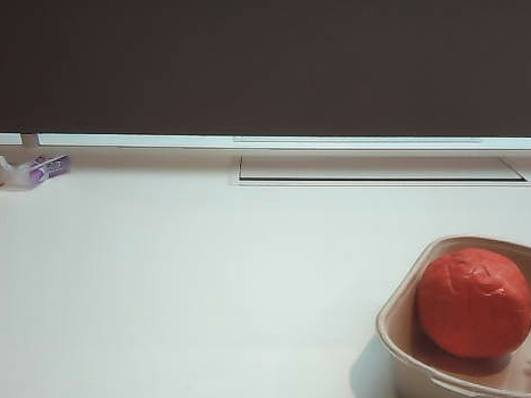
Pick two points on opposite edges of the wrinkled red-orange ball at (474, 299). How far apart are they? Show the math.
True size ≈ 7.3 cm
Opposite edges: (474, 248), (474, 358)
Size in pixels = 358 - 248 = 110 px
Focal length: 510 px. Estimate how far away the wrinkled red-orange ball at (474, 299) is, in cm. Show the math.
Depth = focal length × true size / size in pixels = 510 × 7.3 / 110 = 33.8 cm
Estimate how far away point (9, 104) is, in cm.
75.3
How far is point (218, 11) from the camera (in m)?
0.684
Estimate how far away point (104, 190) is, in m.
0.639
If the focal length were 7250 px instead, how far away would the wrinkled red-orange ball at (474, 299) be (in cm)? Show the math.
Depth = focal length × true size / size in pixels = 7250 × 7.3 / 110 = 481.1 cm
